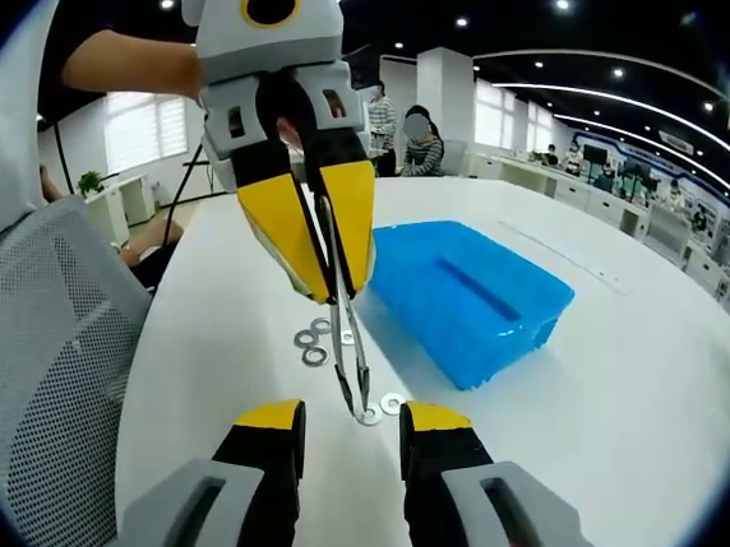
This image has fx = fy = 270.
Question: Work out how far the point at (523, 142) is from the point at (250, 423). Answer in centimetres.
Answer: Approx. 676.8 centimeters.

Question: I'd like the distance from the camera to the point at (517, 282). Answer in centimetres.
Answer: Approx. 21.9 centimeters.

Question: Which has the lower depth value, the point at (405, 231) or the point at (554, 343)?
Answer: The point at (554, 343).

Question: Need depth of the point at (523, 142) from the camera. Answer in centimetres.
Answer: Approx. 485.8 centimeters.

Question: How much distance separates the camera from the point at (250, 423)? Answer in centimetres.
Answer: Approx. 8.1 centimeters.

